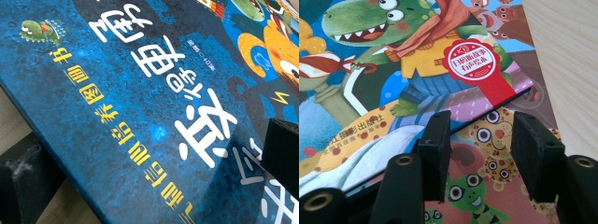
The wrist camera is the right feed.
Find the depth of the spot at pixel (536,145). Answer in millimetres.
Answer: About 68 mm.
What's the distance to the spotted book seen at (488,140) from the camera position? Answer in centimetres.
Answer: About 11.3 cm.
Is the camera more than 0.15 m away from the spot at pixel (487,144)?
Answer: Nope.
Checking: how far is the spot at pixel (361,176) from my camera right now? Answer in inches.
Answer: About 3.4 in.
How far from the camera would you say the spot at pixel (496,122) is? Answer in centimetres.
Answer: About 11.8 cm.
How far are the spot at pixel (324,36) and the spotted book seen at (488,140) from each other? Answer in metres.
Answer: About 0.109 m.
